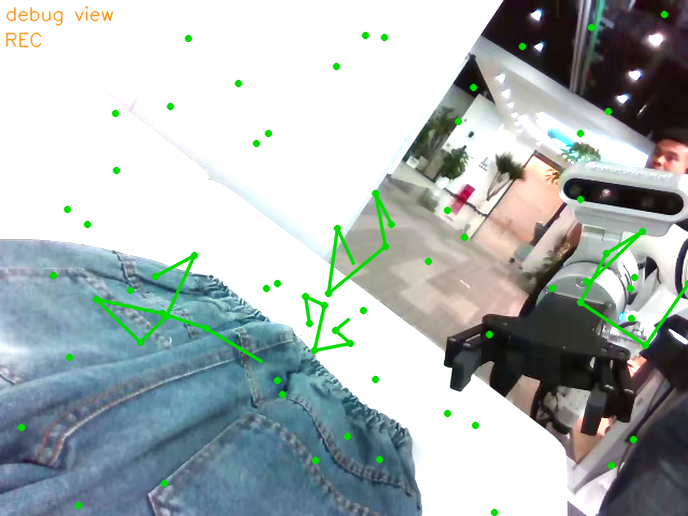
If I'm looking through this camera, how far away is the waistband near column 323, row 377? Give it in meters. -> around 0.51 meters
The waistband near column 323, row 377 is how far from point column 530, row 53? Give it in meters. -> around 5.29 meters
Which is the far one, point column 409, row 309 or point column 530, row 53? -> point column 530, row 53
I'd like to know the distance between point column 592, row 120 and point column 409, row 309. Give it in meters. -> around 3.12 meters
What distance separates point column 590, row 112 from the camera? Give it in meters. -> around 5.24 meters
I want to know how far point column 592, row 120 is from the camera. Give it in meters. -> around 5.25 meters
